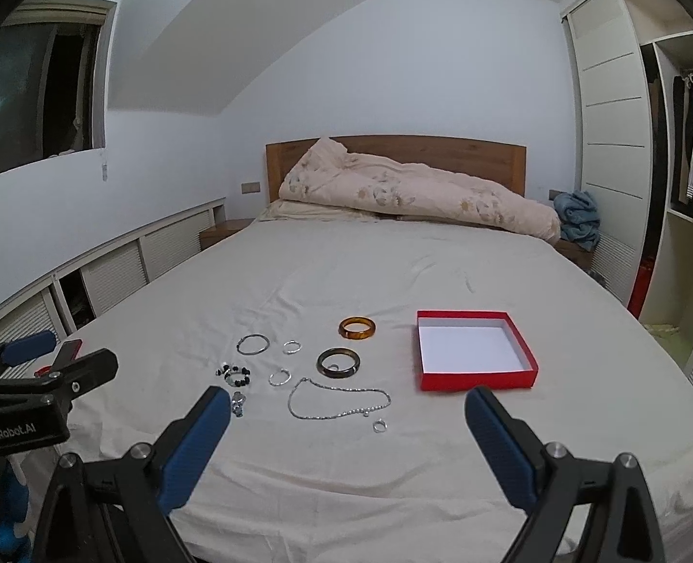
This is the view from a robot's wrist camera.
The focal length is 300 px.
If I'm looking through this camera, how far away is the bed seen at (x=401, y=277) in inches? 34.4 inches
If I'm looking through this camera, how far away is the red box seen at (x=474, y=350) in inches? 20.6 inches
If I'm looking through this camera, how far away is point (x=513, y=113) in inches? 62.1 inches
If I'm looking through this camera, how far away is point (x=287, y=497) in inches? 10.8 inches
